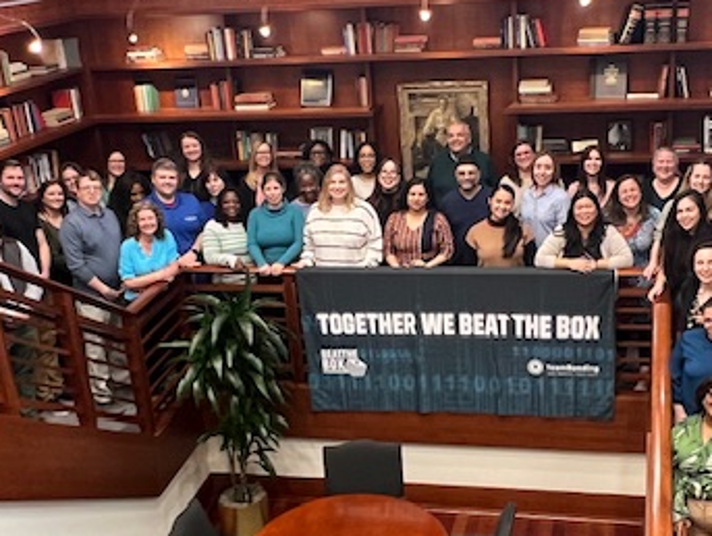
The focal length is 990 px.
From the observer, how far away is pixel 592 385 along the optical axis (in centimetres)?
596

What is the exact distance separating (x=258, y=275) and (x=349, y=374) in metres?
0.87

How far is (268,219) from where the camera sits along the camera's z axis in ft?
21.2

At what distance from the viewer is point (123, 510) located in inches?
230

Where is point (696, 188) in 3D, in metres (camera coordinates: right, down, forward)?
(2.06, -0.48, 5.92)

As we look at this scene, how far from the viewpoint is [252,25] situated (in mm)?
8767

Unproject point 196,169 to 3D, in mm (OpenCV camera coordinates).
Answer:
(-1190, -731, 7587)

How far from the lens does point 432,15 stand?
8304 millimetres

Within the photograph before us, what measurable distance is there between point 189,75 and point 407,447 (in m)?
4.21

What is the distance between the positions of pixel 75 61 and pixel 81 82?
0.18 meters

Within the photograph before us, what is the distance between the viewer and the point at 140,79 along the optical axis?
908cm

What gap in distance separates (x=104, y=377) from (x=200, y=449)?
1203 millimetres

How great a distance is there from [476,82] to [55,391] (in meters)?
4.35

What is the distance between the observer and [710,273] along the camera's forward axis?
4943 millimetres

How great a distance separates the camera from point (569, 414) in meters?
6.07

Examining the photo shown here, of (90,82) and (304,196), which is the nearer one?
(304,196)

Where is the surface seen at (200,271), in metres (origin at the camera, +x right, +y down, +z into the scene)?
(-0.99, 0.03, 6.42)

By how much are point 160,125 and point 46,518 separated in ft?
15.9

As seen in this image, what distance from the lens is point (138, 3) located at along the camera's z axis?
8.64 meters

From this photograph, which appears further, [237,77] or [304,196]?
[237,77]

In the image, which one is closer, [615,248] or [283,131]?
[615,248]
